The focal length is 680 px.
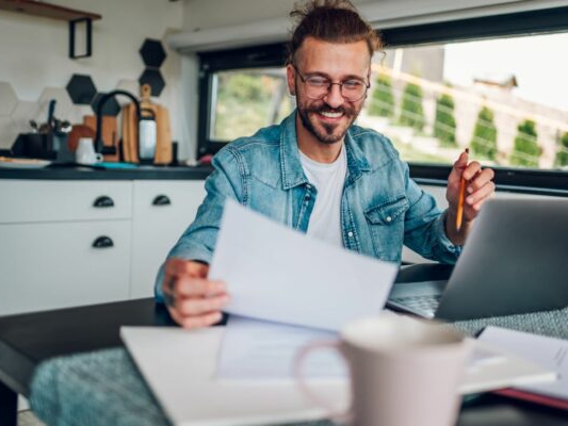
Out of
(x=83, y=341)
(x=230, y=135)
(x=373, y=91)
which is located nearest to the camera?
(x=83, y=341)

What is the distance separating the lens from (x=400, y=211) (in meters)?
1.61

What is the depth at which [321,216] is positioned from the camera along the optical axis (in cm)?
161

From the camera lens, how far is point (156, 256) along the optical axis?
296 centimetres

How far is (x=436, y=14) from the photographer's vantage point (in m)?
2.36

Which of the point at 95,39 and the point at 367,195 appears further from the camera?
the point at 95,39

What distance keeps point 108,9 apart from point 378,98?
1431 mm

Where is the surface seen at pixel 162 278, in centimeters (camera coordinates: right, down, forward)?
(-19, 10, 106)

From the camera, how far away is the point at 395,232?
161 cm

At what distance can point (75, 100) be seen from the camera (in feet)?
10.6

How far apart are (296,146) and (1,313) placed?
4.87 feet

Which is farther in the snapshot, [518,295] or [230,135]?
[230,135]

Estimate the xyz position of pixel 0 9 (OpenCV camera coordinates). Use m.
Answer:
(-1.23, -0.88, 2.96)

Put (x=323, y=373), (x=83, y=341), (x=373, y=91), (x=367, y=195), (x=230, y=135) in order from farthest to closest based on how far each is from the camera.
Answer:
(x=230, y=135) → (x=373, y=91) → (x=367, y=195) → (x=83, y=341) → (x=323, y=373)

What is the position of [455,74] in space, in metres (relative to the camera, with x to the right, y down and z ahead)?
(0.65, -0.52, 2.57)

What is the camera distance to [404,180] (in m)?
1.66

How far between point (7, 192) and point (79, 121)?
2.84ft

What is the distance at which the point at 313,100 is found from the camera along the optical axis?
1520mm

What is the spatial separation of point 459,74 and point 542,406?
2.04m

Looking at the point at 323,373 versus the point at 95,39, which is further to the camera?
the point at 95,39

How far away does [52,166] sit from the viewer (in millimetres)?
2659

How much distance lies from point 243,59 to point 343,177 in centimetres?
191

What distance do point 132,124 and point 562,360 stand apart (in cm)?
281
